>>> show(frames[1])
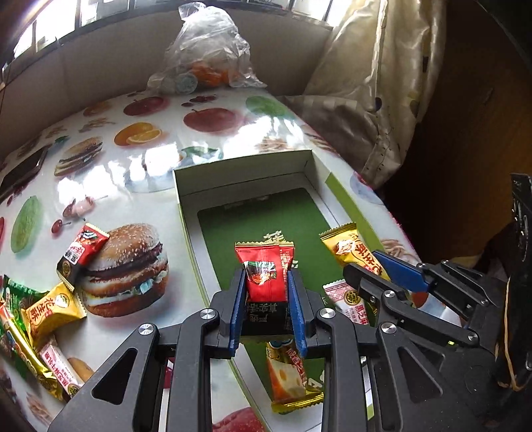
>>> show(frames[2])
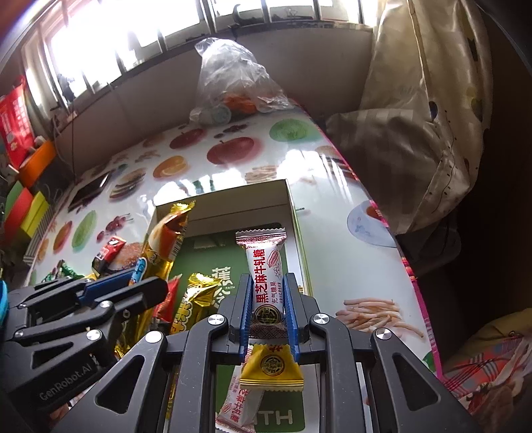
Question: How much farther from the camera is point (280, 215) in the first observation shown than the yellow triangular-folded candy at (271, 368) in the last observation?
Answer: 9.6cm

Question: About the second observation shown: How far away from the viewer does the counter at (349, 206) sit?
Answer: 20.3cm

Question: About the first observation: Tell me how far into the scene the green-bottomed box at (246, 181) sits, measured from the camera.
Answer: 21.0cm

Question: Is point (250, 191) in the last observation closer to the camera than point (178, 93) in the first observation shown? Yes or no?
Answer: Yes

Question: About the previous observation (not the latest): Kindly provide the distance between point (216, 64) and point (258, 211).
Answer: 31.8cm

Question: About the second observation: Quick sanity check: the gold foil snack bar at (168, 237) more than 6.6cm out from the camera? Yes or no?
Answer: Yes

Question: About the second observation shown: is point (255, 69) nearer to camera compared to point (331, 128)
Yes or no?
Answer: Yes

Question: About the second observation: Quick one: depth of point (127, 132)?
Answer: 47.5cm

